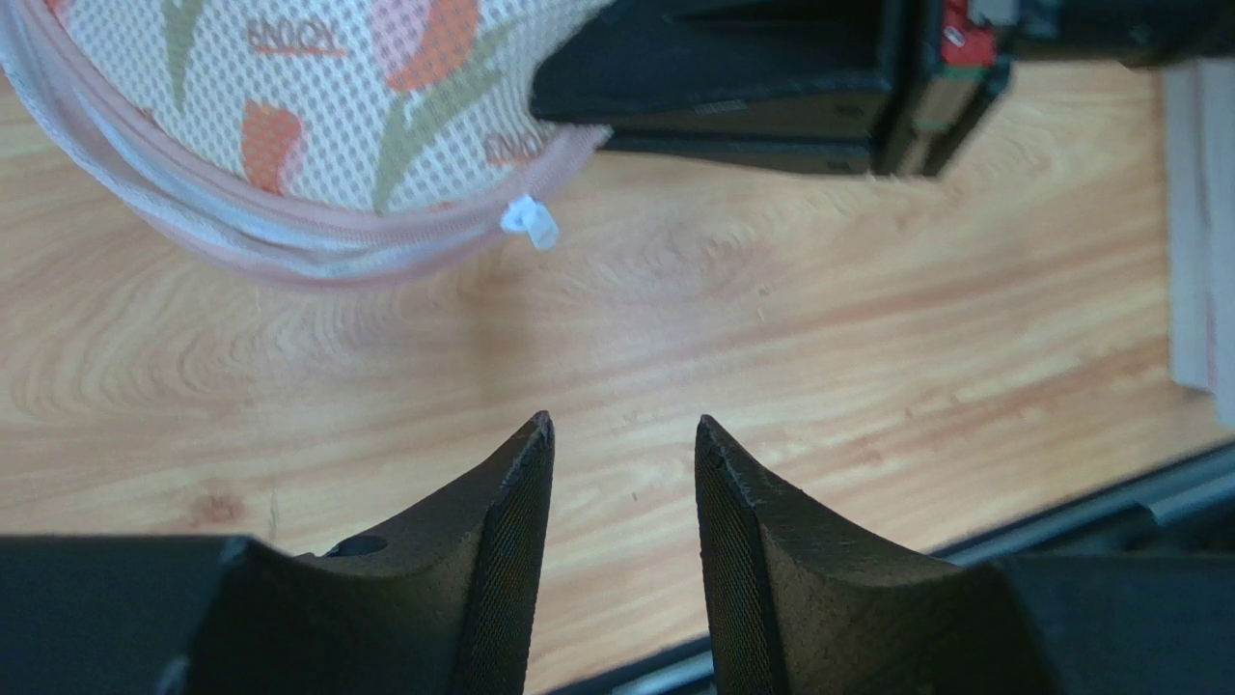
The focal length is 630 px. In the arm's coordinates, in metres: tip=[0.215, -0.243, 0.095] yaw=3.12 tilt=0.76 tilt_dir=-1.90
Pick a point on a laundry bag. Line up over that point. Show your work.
Laundry bag: at (311, 131)
Where the gripper would land: (559, 367)
Error right in the image ≈ -0.070 m
Error up in the image ≈ 0.071 m
Image right, in the arm's axes = (cos(yaw), sin(yaw)) = (cos(3.12), sin(3.12)) = (-1.000, 0.022)
Image up, in the arm's axes = (-sin(yaw), cos(yaw)) = (-0.022, -1.000)
Move = error right × image right + error up × image up = -0.070 × (-1.000, 0.022) + 0.071 × (-0.022, -1.000) = (0.068, -0.073) m
New position = tip + move = (0.215, -0.243) + (0.068, -0.073) = (0.283, -0.316) m
Length of the move = √(0.068² + (-0.073)²) = 0.100 m
Lined up to begin with (within 0.02 m)? 0.100 ≥ 0.02, so no
